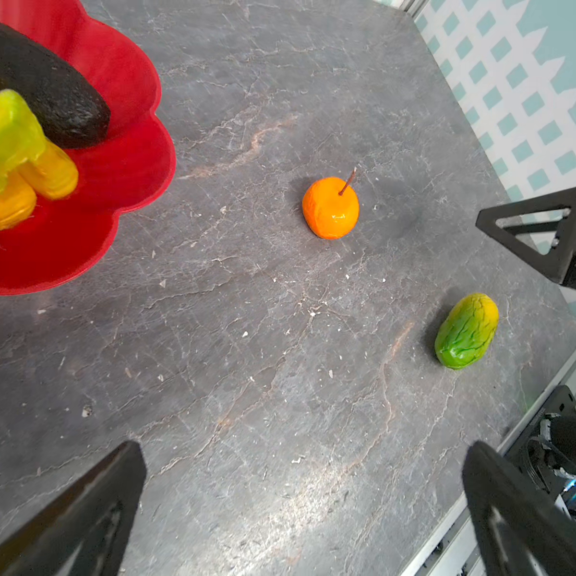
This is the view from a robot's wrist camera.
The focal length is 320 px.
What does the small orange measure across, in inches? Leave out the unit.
2.2
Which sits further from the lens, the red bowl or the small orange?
small orange
